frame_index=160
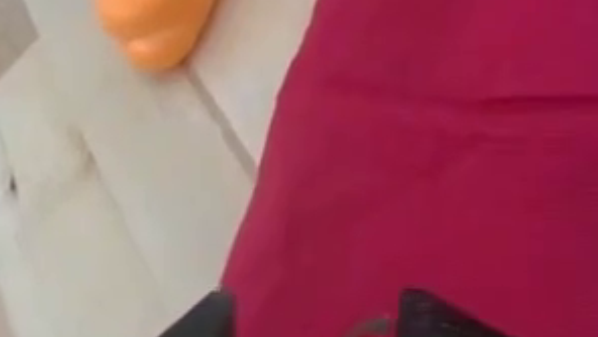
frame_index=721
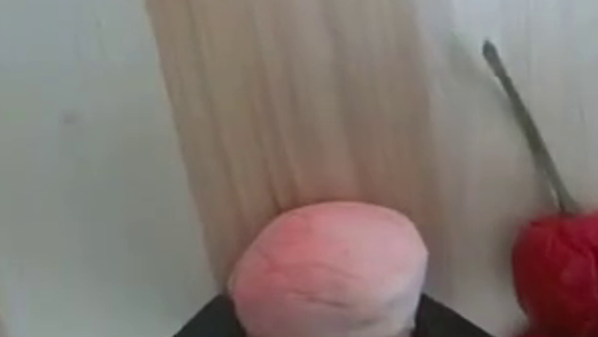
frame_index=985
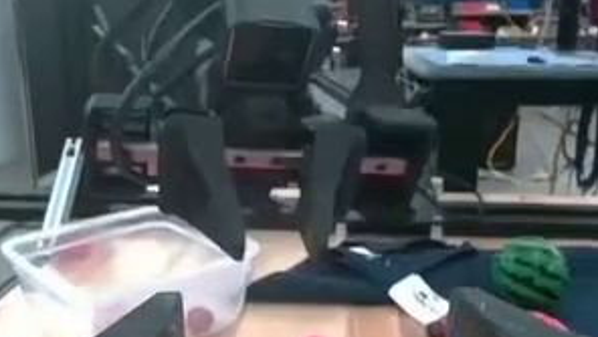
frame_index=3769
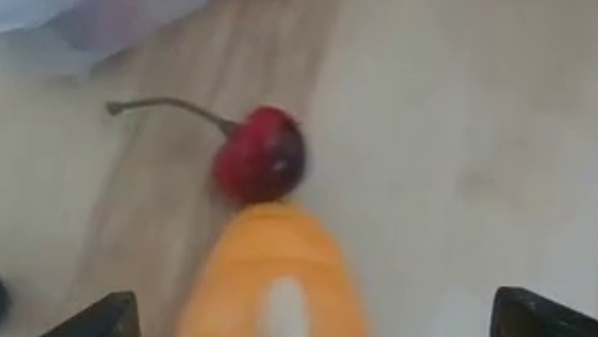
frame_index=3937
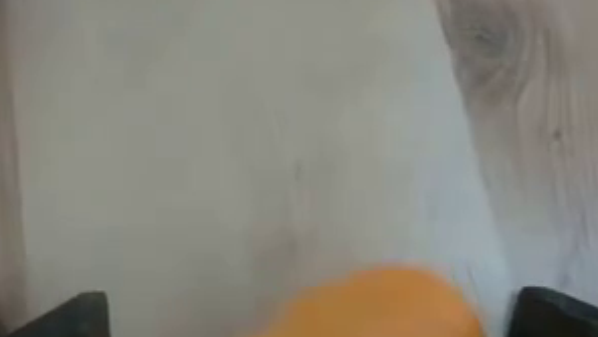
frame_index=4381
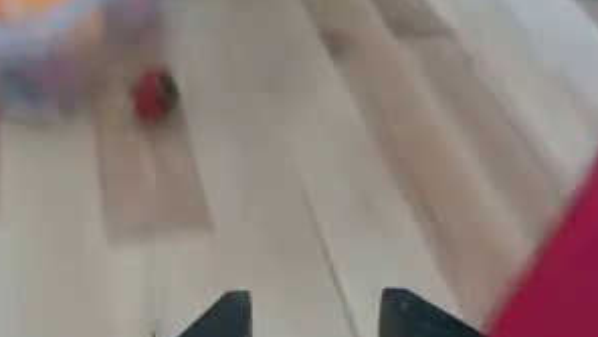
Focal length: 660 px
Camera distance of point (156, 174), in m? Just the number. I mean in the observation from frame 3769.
0.170
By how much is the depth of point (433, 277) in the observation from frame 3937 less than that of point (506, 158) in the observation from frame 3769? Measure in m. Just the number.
0.087
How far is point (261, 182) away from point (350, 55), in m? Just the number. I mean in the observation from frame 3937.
0.026
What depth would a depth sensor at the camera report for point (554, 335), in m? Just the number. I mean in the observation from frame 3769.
0.089
